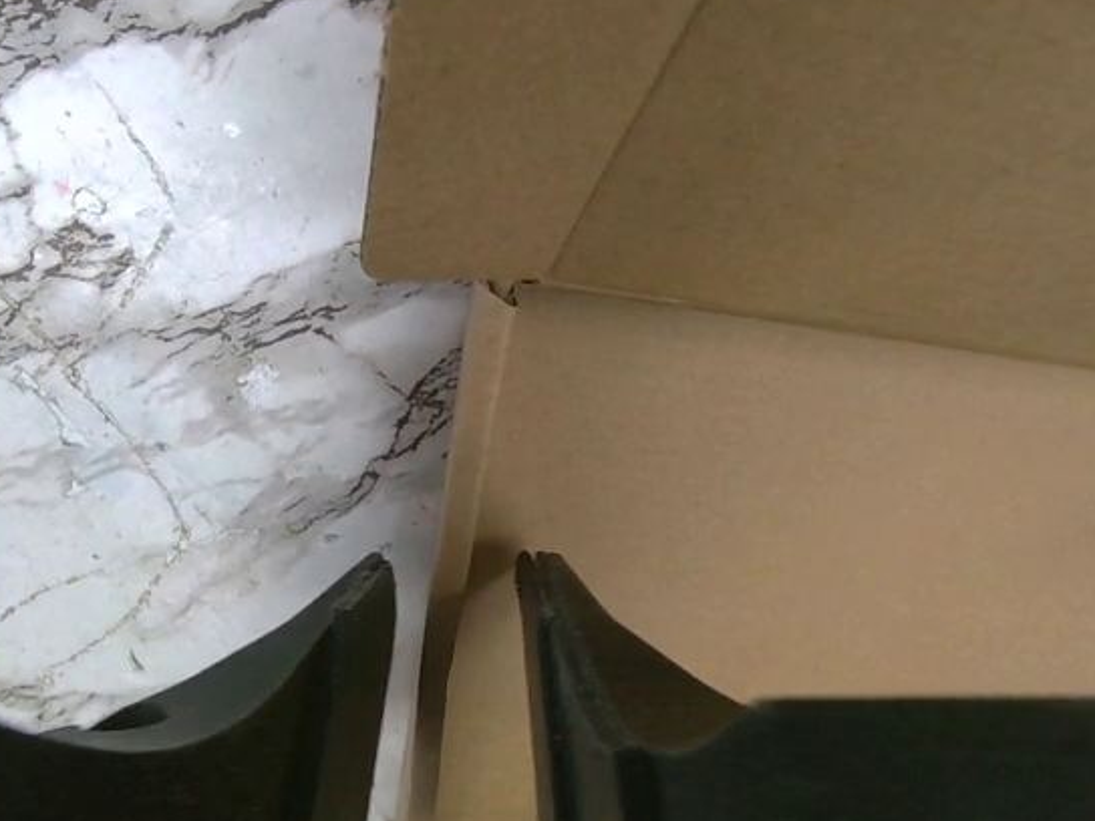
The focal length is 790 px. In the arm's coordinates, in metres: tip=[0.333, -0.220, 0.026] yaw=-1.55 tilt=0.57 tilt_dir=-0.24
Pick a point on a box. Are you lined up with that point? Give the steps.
Box: pixel (880, 425)
Where the gripper would land: (458, 569)
Gap right in the image ≈ 0.085 m
Gap up in the image ≈ 0.023 m
Image right, in the arm's axes = (cos(yaw), sin(yaw)) = (cos(-1.55), sin(-1.55)) = (0.021, -1.000)
Image up, in the arm's axes = (-sin(yaw), cos(yaw)) = (1.000, 0.021)
Move = gap right × image right + gap up × image up = 0.085 × (0.021, -1.000) + 0.023 × (1.000, 0.021) = (0.025, -0.085) m
Target = tip + move = (0.333, -0.220) + (0.025, -0.085) = (0.358, -0.305) m
Distance to move = √(0.025² + (-0.085)²) = 0.089 m
Lined up (within 0.02 m)? 0.089 ≥ 0.02, so no
